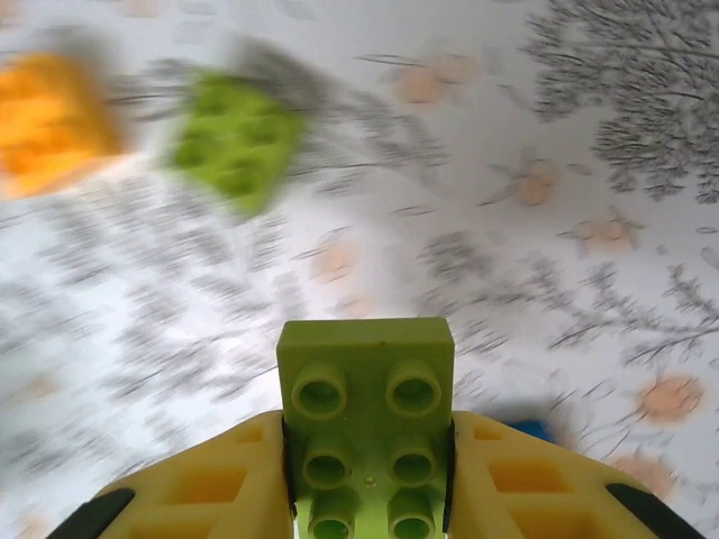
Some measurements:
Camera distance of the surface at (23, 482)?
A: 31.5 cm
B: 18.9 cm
B
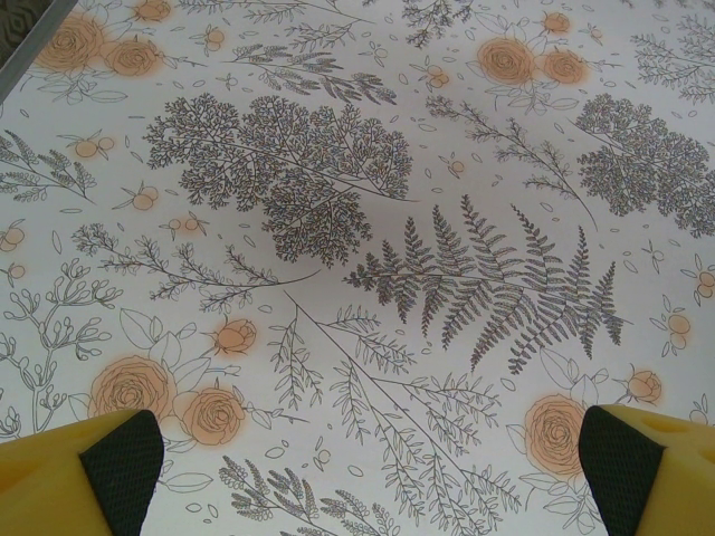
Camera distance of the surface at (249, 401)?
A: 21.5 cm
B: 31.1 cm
A
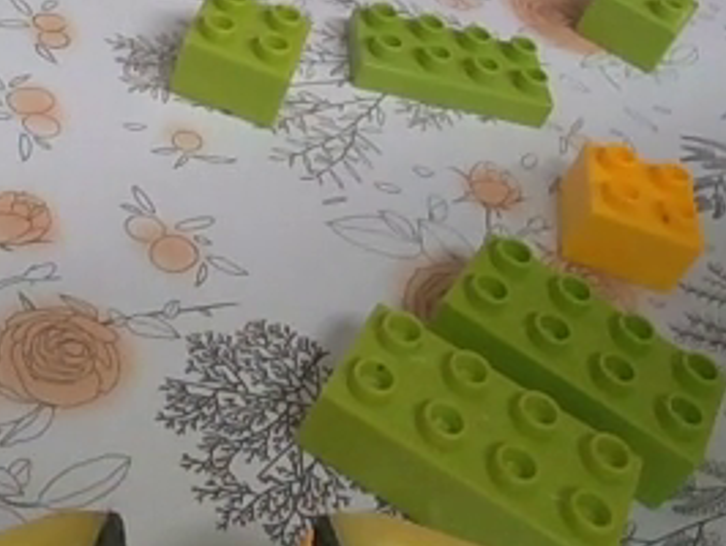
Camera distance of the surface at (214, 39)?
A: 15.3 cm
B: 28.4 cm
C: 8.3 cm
B
